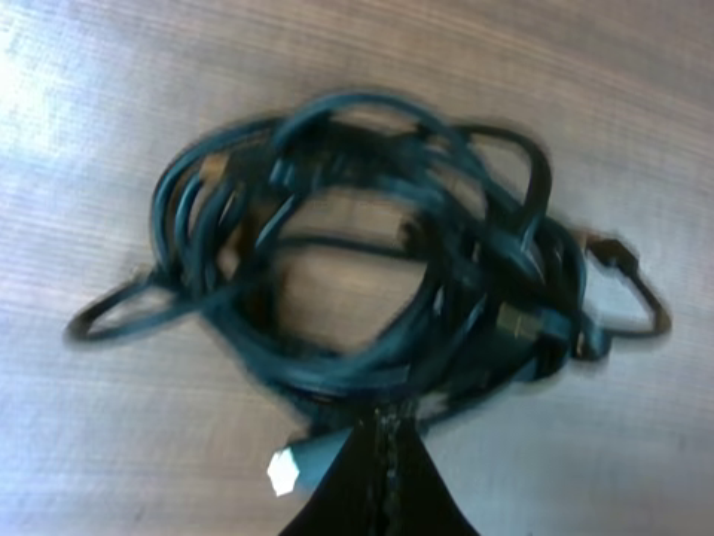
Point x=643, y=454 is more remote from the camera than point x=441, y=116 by 60 millimeters.
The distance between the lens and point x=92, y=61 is 168 millimeters.
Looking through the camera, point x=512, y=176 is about 205 millimeters away.
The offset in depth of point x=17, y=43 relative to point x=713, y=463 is -103 millimeters.
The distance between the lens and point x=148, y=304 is 189 millimeters.
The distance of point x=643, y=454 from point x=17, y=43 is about 334 millimeters.
